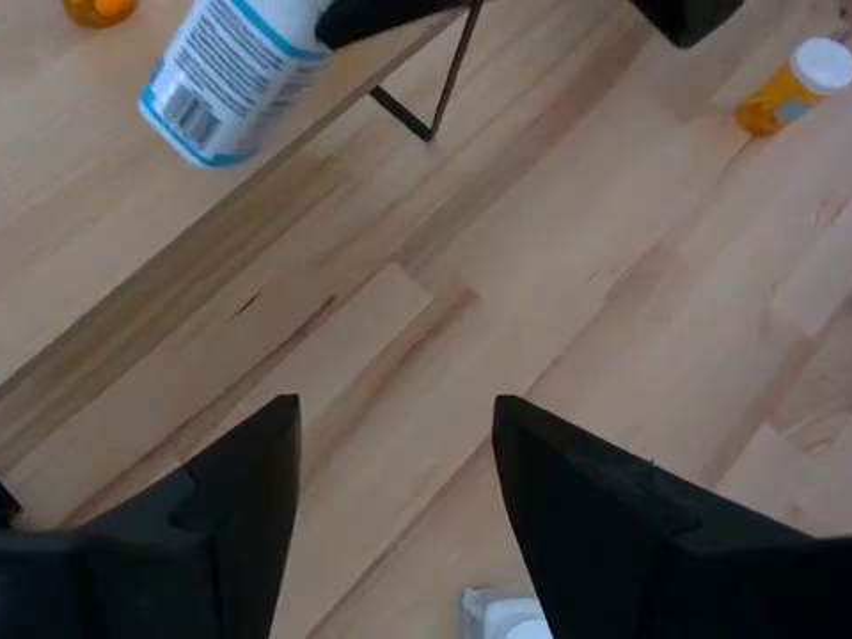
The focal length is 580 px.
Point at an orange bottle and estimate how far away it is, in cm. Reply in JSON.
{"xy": [819, 71], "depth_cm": 41.8}
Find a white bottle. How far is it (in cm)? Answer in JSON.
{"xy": [247, 55], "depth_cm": 17.9}
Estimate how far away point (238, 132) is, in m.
0.20
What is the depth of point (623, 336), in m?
0.42
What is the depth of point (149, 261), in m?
0.26
